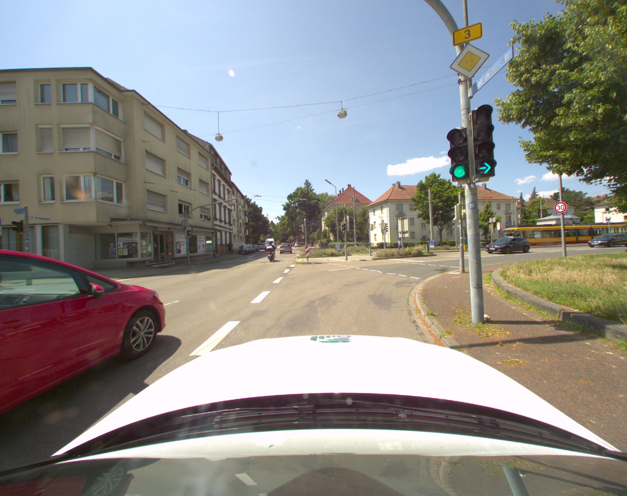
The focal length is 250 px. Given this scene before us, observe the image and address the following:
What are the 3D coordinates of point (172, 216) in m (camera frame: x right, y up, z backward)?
(-12.32, 2.74, -22.74)

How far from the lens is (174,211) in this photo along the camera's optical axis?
23.1 m

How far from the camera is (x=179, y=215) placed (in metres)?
24.2

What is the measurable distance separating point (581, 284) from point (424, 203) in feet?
120

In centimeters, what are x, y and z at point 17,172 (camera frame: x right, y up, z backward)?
(-1779, 450, -1608)

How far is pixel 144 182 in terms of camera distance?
19308 mm

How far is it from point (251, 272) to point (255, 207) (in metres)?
57.7

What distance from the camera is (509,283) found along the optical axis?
20.0ft

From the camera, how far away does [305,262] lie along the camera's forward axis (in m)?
17.6

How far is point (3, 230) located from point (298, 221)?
130ft

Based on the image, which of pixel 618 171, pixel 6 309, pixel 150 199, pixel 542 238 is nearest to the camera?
pixel 6 309

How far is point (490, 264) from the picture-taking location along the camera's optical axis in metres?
12.5

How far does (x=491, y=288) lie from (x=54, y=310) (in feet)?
26.6

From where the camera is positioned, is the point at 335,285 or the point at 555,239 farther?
the point at 555,239

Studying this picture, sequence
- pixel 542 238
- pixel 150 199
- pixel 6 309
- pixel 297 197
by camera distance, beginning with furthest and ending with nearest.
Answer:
pixel 297 197 → pixel 542 238 → pixel 150 199 → pixel 6 309

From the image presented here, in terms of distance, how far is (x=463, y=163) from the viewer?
3.81 metres

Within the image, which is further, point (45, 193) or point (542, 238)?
point (542, 238)

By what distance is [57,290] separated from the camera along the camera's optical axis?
2.59 metres

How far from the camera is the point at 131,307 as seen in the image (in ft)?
11.2

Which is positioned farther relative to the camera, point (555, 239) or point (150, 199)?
point (555, 239)

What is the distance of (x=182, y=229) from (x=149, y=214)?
102 inches

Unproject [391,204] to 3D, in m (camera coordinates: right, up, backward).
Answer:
(16.08, 8.90, -50.94)

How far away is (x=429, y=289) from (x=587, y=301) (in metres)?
3.21
